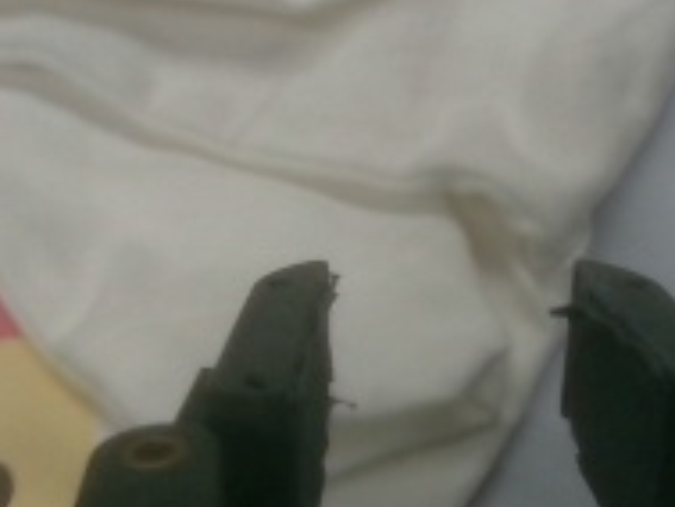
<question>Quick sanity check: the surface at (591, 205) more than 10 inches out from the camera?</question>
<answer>no</answer>
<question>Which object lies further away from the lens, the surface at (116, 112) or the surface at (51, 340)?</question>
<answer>the surface at (116, 112)</answer>
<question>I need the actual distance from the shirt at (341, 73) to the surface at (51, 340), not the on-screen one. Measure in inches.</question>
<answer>2.9 inches</answer>
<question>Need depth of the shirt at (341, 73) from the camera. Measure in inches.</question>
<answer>6.1 inches</answer>
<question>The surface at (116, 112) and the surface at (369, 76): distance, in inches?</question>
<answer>2.1 inches</answer>
